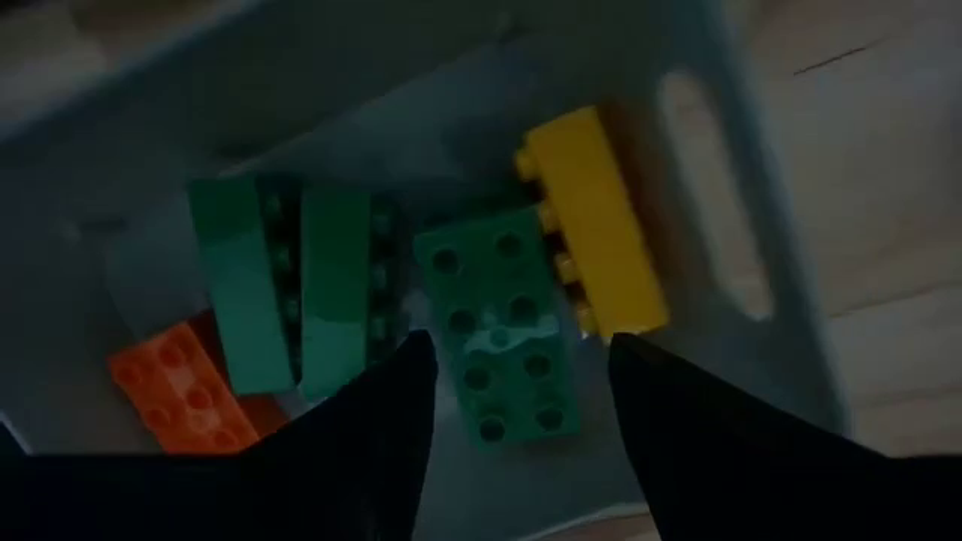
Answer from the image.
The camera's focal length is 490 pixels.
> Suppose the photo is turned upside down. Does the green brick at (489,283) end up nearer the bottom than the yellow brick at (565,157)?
No
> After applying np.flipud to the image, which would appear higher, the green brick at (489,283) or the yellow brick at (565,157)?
The green brick
